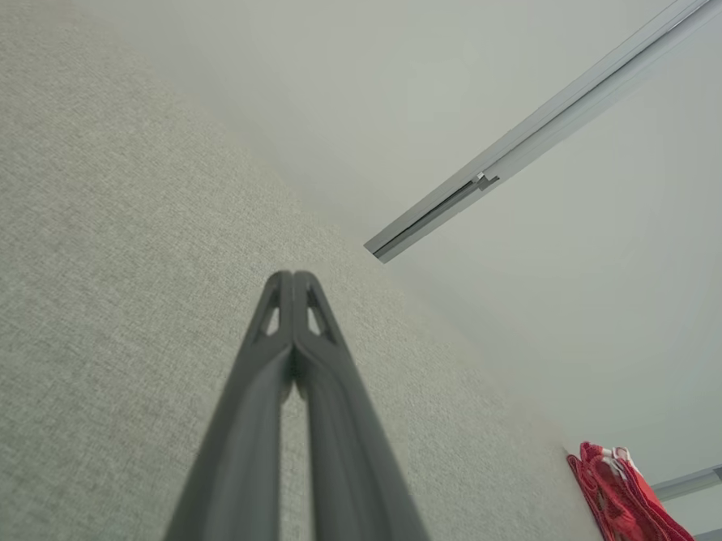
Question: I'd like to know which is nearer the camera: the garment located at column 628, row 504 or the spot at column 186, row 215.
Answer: The spot at column 186, row 215

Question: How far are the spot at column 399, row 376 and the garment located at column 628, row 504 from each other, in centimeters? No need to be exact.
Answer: 36 cm

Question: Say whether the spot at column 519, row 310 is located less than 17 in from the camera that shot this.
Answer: No

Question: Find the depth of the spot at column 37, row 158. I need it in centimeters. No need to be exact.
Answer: 18 cm

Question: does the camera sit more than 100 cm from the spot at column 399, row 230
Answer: No

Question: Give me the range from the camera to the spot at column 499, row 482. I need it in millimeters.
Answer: 355 mm

